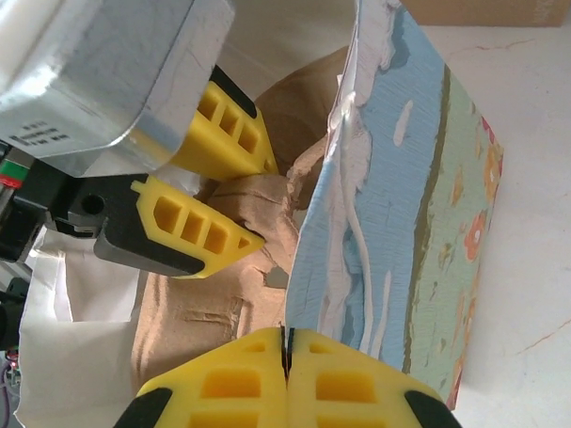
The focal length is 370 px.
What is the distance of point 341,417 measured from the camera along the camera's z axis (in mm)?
57

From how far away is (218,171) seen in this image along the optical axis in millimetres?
163

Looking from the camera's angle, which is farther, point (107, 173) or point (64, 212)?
point (64, 212)

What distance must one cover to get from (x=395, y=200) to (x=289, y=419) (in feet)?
0.34

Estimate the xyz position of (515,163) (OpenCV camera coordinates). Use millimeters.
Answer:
(207, -46, 333)

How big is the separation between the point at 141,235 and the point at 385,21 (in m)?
0.11

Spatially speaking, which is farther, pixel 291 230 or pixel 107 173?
pixel 291 230

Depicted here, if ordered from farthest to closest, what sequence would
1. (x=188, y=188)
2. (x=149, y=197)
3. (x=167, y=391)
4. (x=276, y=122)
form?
1. (x=276, y=122)
2. (x=188, y=188)
3. (x=149, y=197)
4. (x=167, y=391)

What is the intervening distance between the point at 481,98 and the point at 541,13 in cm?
8.3

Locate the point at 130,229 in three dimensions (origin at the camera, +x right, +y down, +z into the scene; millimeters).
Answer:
(-49, 5, 116)

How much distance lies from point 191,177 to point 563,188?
1.025 feet

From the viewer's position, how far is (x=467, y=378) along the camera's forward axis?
31.4 cm

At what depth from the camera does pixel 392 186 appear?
0.14 meters

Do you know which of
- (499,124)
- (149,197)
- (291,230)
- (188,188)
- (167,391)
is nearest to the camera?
(167,391)

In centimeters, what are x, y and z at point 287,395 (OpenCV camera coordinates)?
(0.0, 3.0, 6.1)

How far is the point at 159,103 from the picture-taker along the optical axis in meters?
0.06

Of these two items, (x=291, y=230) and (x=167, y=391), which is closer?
(x=167, y=391)

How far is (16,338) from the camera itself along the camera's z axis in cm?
49.8

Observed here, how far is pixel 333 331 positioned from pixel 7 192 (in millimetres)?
107

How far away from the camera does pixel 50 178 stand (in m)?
0.10

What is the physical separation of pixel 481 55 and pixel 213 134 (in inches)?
13.37

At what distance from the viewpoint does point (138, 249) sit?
0.12 meters

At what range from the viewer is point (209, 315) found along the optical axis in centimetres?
18.4
